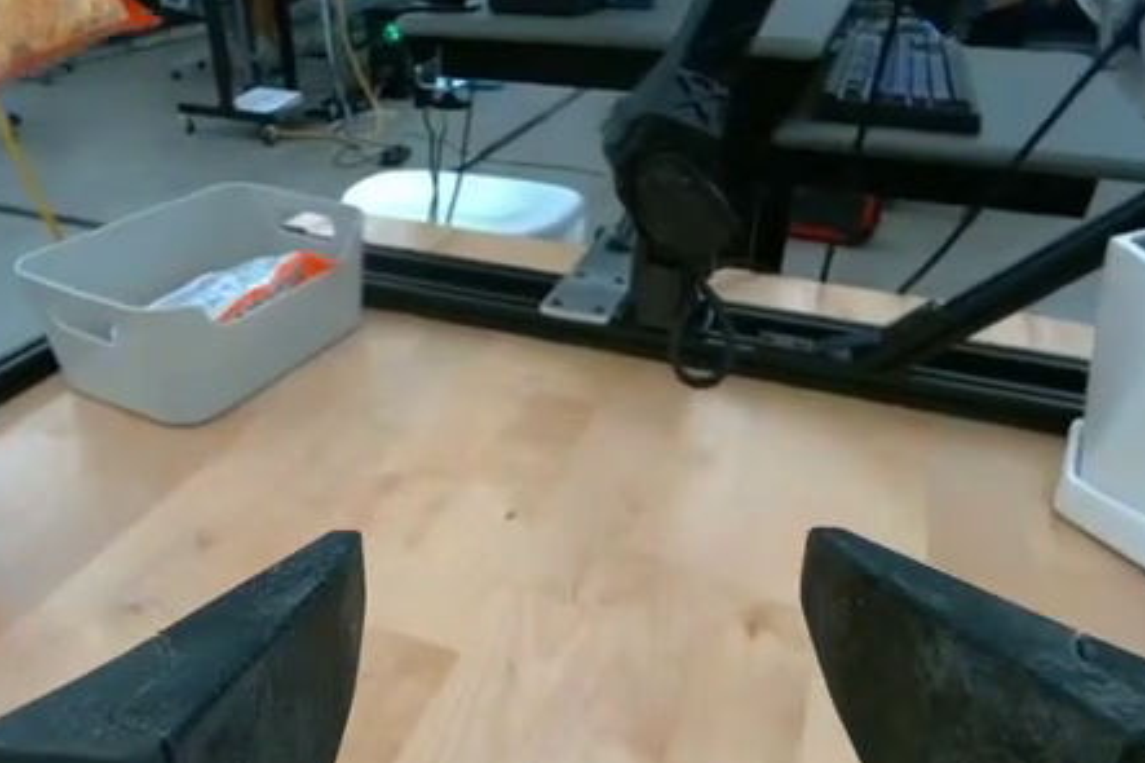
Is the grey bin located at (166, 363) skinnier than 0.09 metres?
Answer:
No
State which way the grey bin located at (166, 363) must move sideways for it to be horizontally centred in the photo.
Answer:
Right
